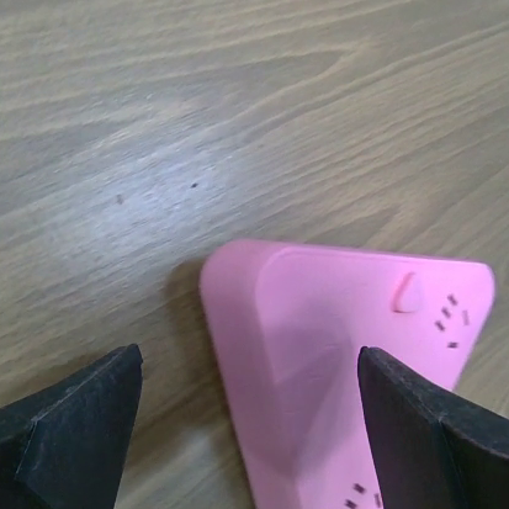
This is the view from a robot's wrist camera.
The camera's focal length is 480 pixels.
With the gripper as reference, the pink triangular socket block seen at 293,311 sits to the right.
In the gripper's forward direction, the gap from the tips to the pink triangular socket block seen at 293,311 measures 0.7 cm.
